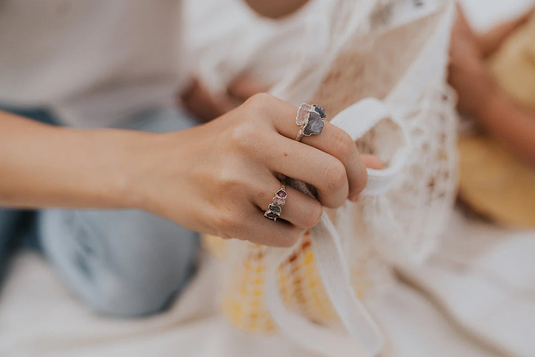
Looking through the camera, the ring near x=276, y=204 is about 11.0 inches away.
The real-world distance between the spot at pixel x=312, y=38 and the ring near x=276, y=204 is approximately 5.0 inches.
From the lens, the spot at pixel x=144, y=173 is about 12.9 inches away.
